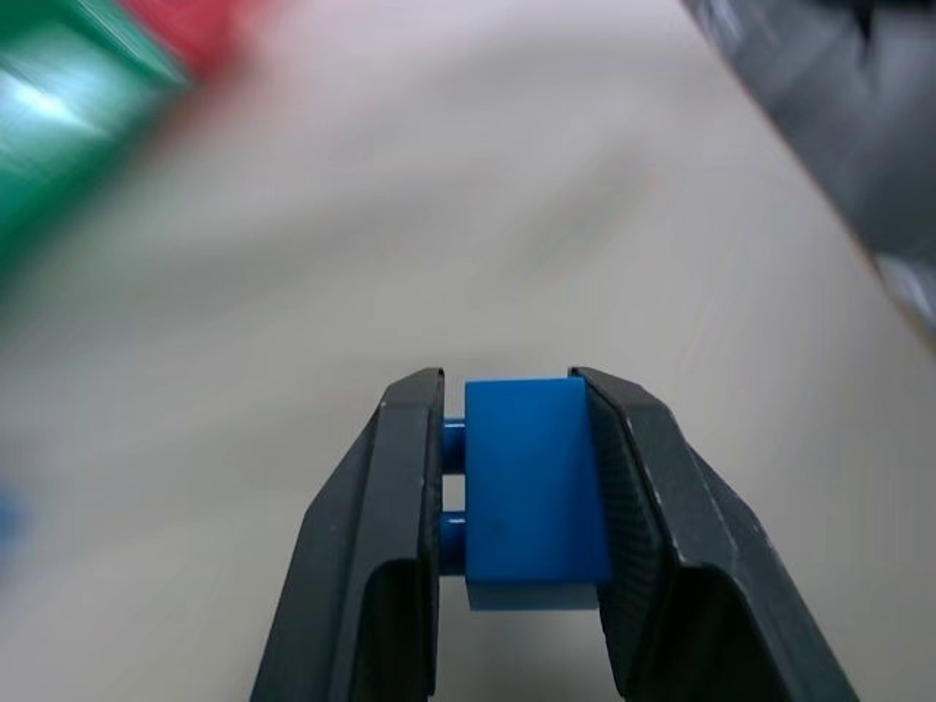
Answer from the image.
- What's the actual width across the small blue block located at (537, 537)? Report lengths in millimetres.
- Approx. 18 millimetres.
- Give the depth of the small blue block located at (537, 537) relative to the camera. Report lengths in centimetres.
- Approx. 8 centimetres.
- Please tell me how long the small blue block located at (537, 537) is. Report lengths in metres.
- Approx. 0.03 metres.
